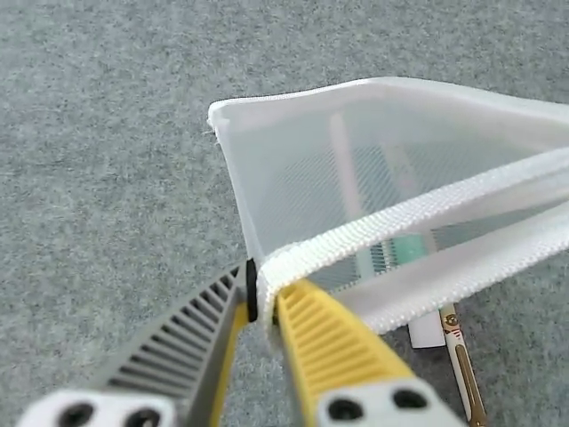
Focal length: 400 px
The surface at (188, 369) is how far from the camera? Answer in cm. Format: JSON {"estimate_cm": 8.5}
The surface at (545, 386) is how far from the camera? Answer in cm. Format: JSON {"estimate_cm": 24.5}
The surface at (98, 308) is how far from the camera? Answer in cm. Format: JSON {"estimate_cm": 24.9}
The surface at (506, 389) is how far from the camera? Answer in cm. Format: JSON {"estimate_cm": 24.5}
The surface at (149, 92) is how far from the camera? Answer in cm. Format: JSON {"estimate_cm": 30.3}
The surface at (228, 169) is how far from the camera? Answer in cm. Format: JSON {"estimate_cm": 28.3}
